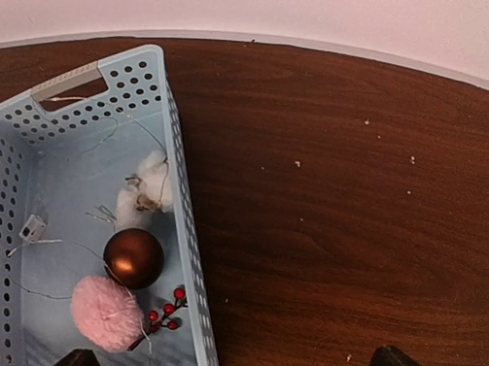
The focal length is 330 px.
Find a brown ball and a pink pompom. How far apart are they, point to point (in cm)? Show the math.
Brown ball: at (133, 257), depth ≈ 23.6 cm
Pink pompom: at (105, 312), depth ≈ 21.7 cm
Offset across the image ≈ 4.2 cm
Depth offset = 23.6 - 21.7 = 1.9 cm
Total distance = sqrt(offset across the image^2 + depth offset^2) = sqrt(4.2^2 + 1.9^2) = 4.6 cm
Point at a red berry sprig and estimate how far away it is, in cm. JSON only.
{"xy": [166, 314], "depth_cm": 24.2}
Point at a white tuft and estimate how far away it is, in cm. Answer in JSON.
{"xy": [144, 188], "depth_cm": 26.5}
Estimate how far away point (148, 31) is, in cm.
42.5
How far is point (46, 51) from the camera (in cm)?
45.5
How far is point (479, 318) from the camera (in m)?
0.21
